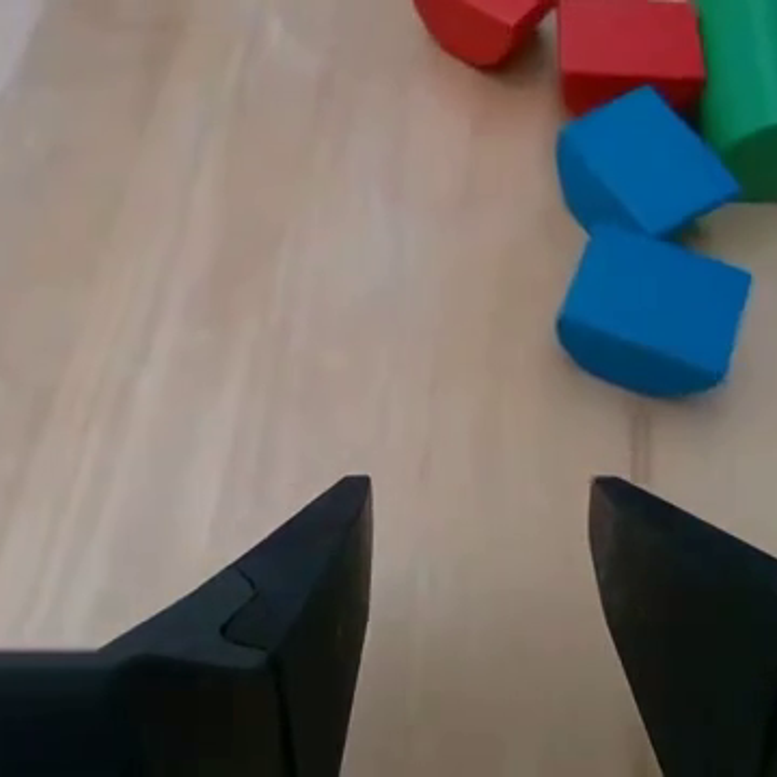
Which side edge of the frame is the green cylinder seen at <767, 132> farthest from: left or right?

Left

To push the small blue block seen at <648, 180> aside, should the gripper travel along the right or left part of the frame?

Right

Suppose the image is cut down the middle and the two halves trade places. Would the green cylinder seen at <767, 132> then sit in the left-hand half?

Yes

